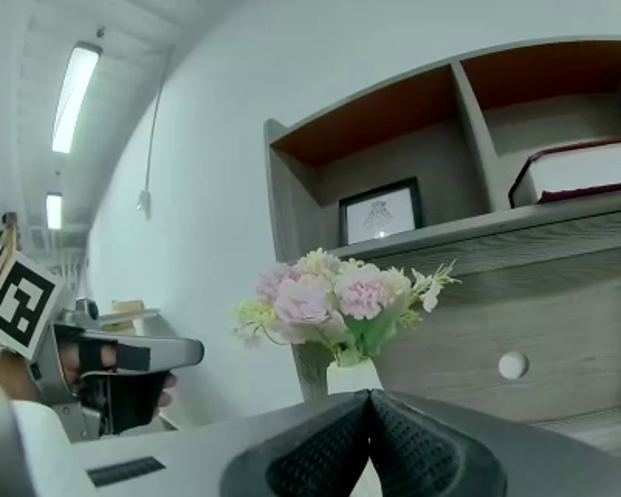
camera depth of the white vase @ (353, 380): 7.9 in
extra depth of the spot at (262, 390) over the spot at (327, 113): 11.2 in
the spot at (499, 277) z distance from camera: 10.8 in
est. distance the spot at (293, 98) to the white vase @ (353, 380): 26.3 in
the spot at (420, 167) distance to camera: 14.3 in
